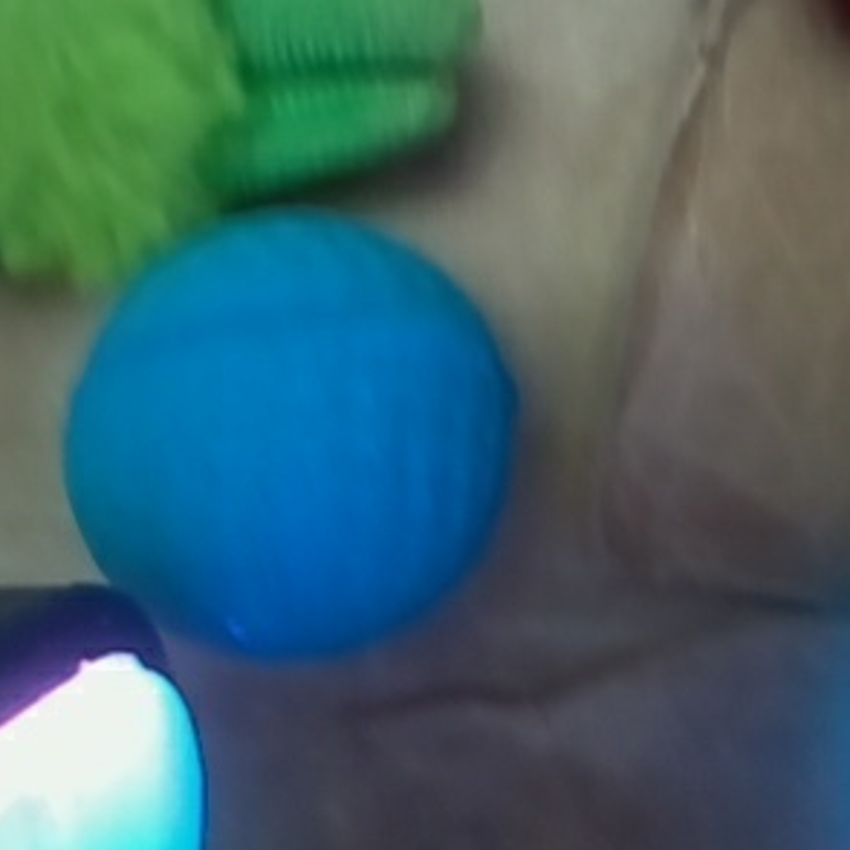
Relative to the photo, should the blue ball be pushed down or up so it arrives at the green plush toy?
up
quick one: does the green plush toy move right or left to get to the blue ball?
right
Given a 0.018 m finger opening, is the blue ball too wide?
yes
